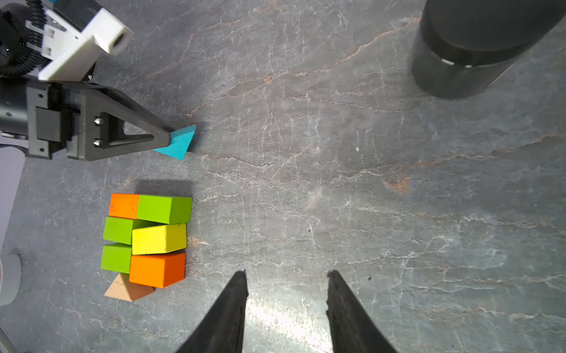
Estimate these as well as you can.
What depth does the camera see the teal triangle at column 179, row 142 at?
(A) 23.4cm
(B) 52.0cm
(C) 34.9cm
A
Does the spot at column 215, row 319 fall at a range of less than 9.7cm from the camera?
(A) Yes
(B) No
A
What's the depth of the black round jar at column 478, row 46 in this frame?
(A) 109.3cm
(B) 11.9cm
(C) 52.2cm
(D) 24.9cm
B
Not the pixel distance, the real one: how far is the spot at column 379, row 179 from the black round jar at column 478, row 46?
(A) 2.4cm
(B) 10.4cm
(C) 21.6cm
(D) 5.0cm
B
